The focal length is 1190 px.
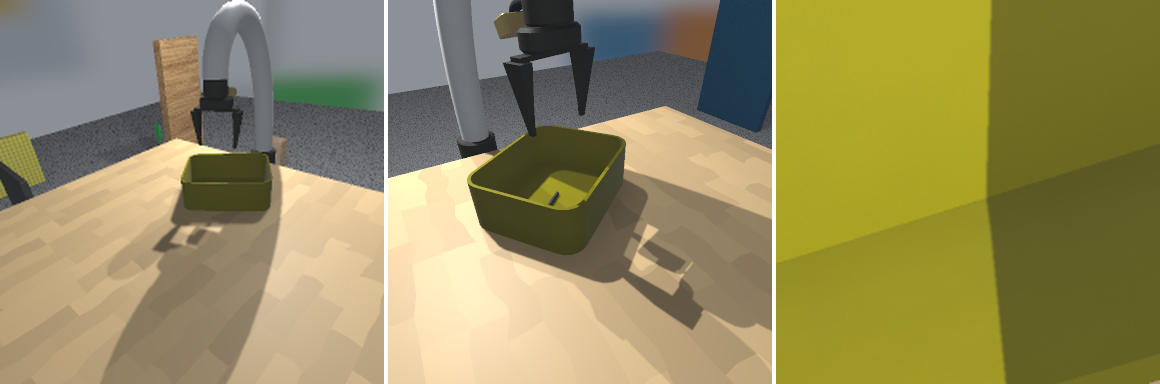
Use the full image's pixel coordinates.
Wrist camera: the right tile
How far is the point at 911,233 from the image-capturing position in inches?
11.23

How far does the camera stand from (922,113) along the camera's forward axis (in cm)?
28.1

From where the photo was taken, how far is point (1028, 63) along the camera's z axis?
28.1 centimetres

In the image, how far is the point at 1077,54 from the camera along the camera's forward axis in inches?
11.12

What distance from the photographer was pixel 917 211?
291 millimetres

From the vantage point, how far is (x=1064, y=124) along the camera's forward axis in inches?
11.36

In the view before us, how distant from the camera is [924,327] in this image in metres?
0.246
